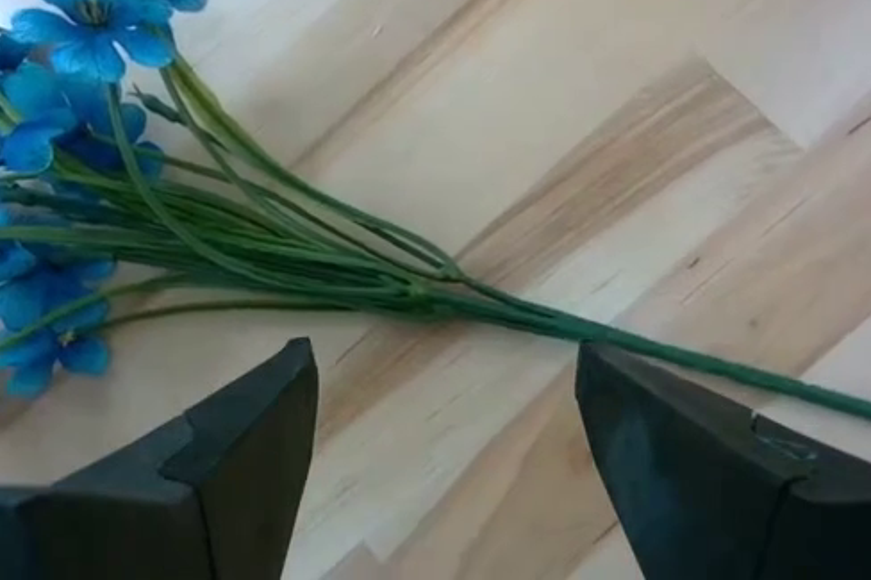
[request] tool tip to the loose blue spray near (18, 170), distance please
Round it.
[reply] about 12 cm
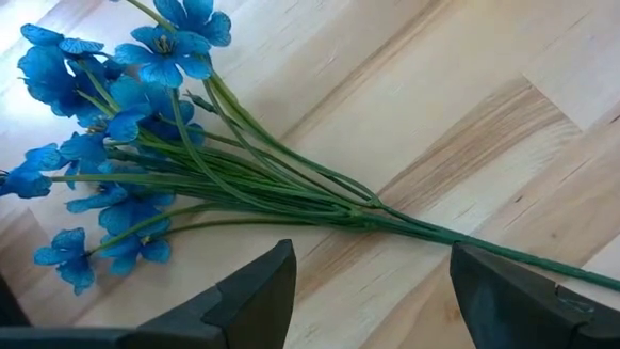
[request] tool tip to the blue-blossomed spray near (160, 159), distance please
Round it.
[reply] about 13 cm
